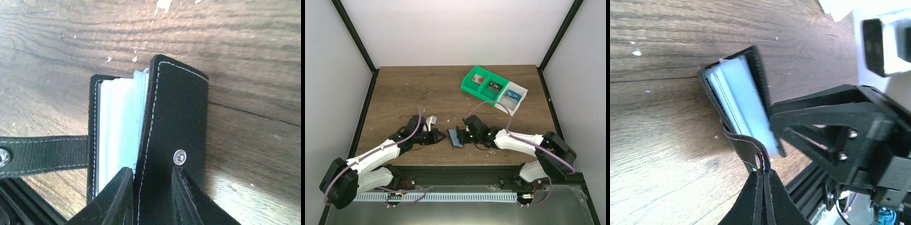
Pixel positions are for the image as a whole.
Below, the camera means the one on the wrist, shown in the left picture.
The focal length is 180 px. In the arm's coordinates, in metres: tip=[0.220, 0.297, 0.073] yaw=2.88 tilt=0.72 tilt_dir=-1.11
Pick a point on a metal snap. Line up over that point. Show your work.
Metal snap: at (178, 157)
Going straight down, the gripper lands at: (152, 178)
Error right in the image: about 0.008 m
Error up in the image: about 0.009 m
Image right, in the arm's axes = (cos(yaw), sin(yaw)) = (cos(2.88), sin(2.88)) = (-0.966, 0.259)
Image up, in the arm's axes = (-sin(yaw), cos(yaw)) = (-0.259, -0.966)
Move = error right * image right + error up * image up = 0.008 * (-0.966, 0.259) + 0.009 * (-0.259, -0.966) = (-0.010, -0.007) m
New position = tip + move = (0.220, 0.297) + (-0.010, -0.007) = (0.210, 0.290) m
Length of the move = sqrt((-0.010)^2 + (-0.007)^2) = 0.012 m
Lined up before the move (within 0.02 m)? 0.012 < 0.02, so yes
